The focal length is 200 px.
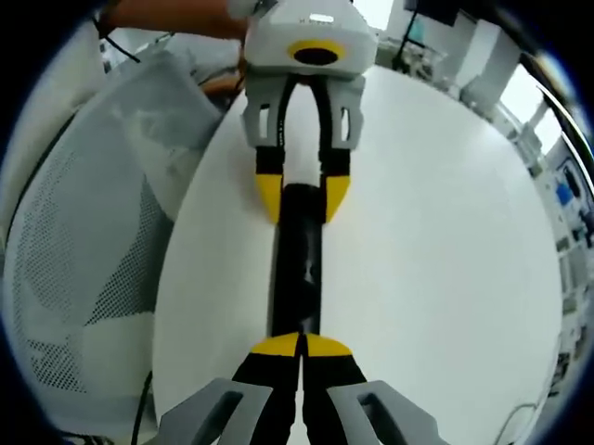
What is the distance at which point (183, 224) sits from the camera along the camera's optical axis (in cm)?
17.2

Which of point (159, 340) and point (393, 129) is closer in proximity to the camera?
point (159, 340)

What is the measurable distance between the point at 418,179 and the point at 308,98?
0.221 meters

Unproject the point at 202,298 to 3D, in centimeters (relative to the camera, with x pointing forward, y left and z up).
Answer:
(14.8, 8.2, -5.2)

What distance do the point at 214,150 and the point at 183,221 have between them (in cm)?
10.1

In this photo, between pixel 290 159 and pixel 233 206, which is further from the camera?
pixel 290 159

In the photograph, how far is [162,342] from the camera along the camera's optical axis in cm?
12.7

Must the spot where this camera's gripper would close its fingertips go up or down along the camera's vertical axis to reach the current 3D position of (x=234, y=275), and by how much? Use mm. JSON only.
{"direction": "up", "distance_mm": 23}

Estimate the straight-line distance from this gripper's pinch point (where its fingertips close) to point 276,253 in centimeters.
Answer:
6.7

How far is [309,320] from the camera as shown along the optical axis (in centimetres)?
13.9

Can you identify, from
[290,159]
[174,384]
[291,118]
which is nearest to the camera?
[174,384]

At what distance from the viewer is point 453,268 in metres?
0.173

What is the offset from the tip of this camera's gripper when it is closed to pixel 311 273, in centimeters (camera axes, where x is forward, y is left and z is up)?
(2.5, 0.1, 2.8)

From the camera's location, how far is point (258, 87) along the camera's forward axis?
0.368 feet

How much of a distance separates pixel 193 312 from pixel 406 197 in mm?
253

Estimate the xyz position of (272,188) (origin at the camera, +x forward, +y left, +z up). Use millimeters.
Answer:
(155, 21, 40)

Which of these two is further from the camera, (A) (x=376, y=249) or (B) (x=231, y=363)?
(A) (x=376, y=249)

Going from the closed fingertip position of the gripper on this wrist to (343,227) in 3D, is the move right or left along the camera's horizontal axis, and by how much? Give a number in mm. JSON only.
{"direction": "right", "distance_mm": 31}

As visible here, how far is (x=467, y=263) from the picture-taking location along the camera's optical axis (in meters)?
0.176

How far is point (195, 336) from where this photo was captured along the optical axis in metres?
0.135

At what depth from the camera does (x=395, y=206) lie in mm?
197

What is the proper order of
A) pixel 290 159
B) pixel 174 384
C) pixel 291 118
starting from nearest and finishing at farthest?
pixel 174 384 → pixel 290 159 → pixel 291 118

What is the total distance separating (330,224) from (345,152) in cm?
6.9

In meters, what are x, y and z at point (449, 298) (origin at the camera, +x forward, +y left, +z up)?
(0.160, -0.164, -0.065)

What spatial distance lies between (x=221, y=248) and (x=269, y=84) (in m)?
0.143

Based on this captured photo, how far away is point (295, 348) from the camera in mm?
84

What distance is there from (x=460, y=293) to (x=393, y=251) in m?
0.106
